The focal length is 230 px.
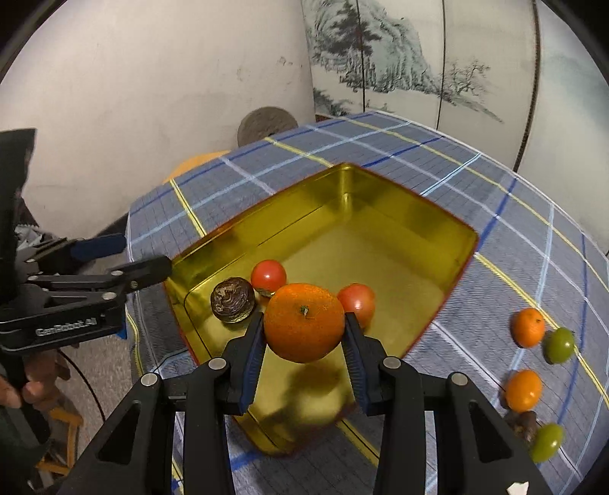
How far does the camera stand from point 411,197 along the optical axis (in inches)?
8.42

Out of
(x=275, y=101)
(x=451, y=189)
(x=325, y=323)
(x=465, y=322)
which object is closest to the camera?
(x=325, y=323)

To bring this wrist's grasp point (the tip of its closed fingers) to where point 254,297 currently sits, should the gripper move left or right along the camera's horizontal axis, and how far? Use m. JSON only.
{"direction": "left", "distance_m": 0.041}

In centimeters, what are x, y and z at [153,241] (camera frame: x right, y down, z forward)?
(-20.6, -2.3, 27.7)

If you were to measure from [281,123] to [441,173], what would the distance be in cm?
144.1

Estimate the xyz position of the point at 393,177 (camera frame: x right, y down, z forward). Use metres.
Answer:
(0.137, -0.121, 0.318)

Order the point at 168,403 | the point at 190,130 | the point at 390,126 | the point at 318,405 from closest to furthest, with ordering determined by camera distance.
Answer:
1. the point at 168,403
2. the point at 318,405
3. the point at 390,126
4. the point at 190,130

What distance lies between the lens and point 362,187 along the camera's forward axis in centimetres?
26.2

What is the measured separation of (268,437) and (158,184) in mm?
1648

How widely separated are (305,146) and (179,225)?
271mm

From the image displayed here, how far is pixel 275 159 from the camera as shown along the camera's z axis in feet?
1.271

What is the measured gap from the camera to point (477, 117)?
23.59 inches

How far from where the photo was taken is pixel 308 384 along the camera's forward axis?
0.154 m

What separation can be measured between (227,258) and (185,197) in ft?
0.625

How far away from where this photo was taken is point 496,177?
0.317 m

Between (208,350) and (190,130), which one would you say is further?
(190,130)

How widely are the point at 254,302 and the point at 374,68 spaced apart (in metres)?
1.373

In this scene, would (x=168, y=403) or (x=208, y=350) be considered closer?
(x=168, y=403)

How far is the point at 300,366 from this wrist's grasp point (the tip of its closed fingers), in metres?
0.057

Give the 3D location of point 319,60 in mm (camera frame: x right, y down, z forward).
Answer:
(116, -1339, 1164)

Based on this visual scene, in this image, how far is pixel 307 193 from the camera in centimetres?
24.9

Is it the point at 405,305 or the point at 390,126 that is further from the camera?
the point at 390,126

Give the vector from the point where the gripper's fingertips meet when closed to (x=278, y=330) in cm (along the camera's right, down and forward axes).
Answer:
(-1.2, -0.4, -2.9)

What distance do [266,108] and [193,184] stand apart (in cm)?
132.3

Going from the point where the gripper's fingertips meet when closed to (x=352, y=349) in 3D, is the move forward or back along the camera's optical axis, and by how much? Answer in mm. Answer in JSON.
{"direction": "back", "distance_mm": 40}

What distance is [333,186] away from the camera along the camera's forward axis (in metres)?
0.268

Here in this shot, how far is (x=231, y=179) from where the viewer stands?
0.358 meters
